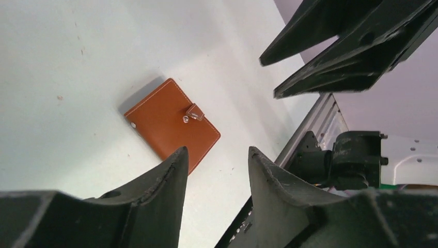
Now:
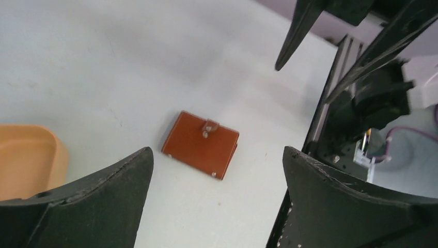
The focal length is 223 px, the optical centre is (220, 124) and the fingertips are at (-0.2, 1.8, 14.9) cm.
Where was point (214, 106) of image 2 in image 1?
[203, 92]
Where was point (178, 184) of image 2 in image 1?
[127, 163]
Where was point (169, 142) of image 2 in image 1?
[139, 109]
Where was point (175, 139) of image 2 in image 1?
[148, 108]
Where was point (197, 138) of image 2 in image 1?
[175, 119]
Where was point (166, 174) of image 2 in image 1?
[116, 146]
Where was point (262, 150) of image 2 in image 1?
[230, 163]
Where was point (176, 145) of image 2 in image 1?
[145, 116]
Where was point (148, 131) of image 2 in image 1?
[115, 80]
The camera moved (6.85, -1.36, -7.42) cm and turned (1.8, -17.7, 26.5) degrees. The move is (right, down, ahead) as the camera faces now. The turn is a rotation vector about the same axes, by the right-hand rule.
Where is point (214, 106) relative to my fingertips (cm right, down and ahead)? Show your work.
Same point in image 1: (203, 92)
Lens distortion: small
Corrected for the turn = (203, 92) rotated by (-1.8, 17.7, -26.5) degrees = (259, 94)
Parallax in x = 259 - 214 = 45 px
Pixels from centre = 259 - 220 = 39 px
Depth = (focal length * move right - pixels from centre * move ahead) / parallax = (223 * 6.85 - 39 * (-7.42)) / 45 = (1527.55 - (-289.38)) / 45 = 1816.93 / 45 = 40.4 cm
Right of the camera ~ -1.0 cm
Down from the camera ~ -3.4 cm
From the fingertips = (right, down, depth) - fingertips = (-1.0, -3.4, 40.4) - (-0.2, 1.8, 14.9) = (-0.8, -5.2, 25.5) cm
Between the fingers? no
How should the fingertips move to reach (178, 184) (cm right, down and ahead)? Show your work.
Same point in image 1: (127, 163)
Lens distortion: small
Corrected for the turn = (127, 163) rotated by (-1.8, 17.7, -26.5) degrees = (225, 188)
Parallax in x = 225 - 178 = 47 px
Pixels from centre = 225 - 220 = 5 px
Depth = (focal length * move right - pixels from centre * move ahead) / parallax = (223 * 6.85 - 5 * (-7.42)) / 47 = (1527.55 - (-37.1)) / 47 = 1564.65 / 47 = 33.3 cm
Right of the camera = (x - centre x) * depth / focal length = (178 - 220) * 33.3 / 223 = -6.3 cm
Down from the camera = (y - centre y) * depth / focal length = (184 - 124) * 33.3 / 223 = 9.0 cm
From the fingertips = (right, down, depth) - fingertips = (-6.3, 9.0, 33.3) - (-0.2, 1.8, 14.9) = (-6.1, 7.2, 18.4) cm
Between the fingers? no
